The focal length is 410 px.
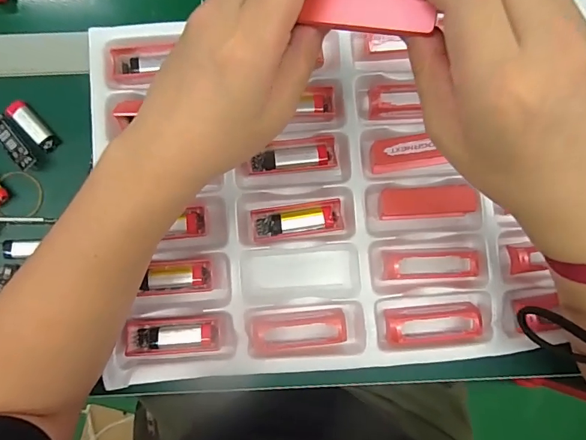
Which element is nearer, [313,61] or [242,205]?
[313,61]

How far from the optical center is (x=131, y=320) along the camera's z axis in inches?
13.78

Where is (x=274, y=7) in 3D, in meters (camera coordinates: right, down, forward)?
(-0.008, -0.096, 0.184)

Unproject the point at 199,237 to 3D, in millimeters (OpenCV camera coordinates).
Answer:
(-82, 15, 356)

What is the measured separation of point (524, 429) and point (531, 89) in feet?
3.502

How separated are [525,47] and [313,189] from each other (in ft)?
0.714

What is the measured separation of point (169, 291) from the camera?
0.355 metres

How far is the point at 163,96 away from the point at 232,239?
157 millimetres

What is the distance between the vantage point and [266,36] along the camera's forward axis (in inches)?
7.38

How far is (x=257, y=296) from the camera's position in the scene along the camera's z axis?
0.355 m

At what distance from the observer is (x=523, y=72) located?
0.158 metres

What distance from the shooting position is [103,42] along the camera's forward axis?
1.203 feet

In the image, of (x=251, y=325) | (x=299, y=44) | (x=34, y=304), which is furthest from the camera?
(x=251, y=325)

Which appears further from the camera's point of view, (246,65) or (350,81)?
(350,81)

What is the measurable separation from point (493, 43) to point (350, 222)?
0.729 ft

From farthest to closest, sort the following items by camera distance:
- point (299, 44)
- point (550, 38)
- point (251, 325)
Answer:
point (251, 325), point (299, 44), point (550, 38)

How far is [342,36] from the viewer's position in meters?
0.372

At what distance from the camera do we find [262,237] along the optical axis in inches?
13.92

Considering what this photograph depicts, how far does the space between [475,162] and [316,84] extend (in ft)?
0.667

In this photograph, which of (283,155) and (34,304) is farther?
(283,155)

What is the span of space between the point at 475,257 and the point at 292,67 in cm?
23.0

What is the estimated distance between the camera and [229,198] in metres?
0.354

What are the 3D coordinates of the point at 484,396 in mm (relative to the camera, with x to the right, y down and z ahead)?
(484, 446, 1025)
